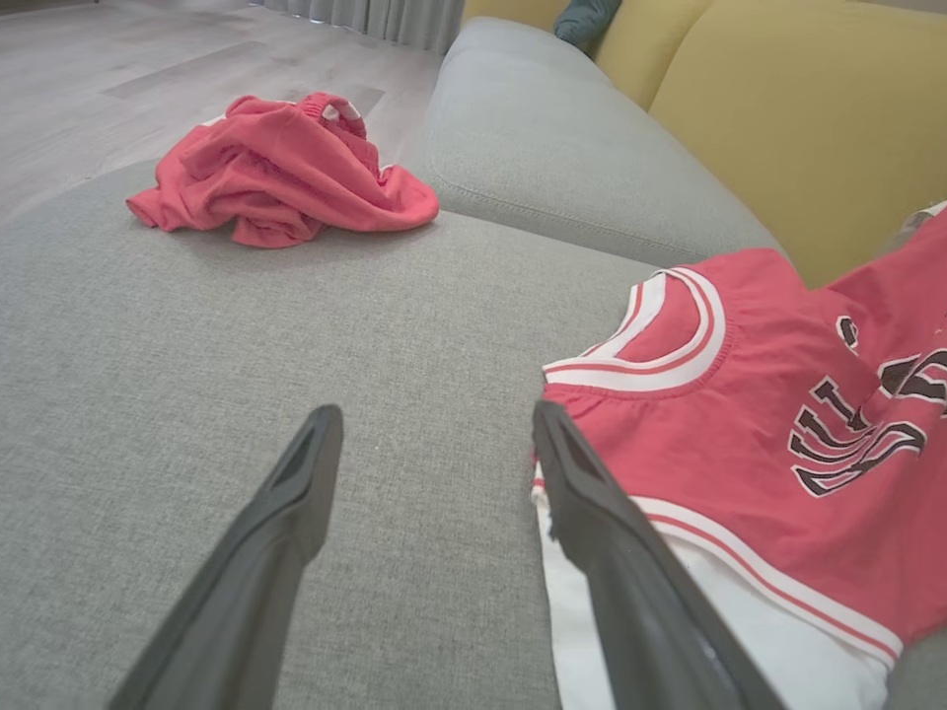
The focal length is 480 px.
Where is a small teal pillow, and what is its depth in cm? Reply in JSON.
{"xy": [586, 33], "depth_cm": 197.9}
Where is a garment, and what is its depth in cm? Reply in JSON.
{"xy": [274, 166], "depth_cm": 27.8}
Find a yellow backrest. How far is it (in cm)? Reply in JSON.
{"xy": [836, 102], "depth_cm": 70.7}
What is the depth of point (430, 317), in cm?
27.4
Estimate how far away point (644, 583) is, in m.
0.064
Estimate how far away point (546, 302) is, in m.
0.315
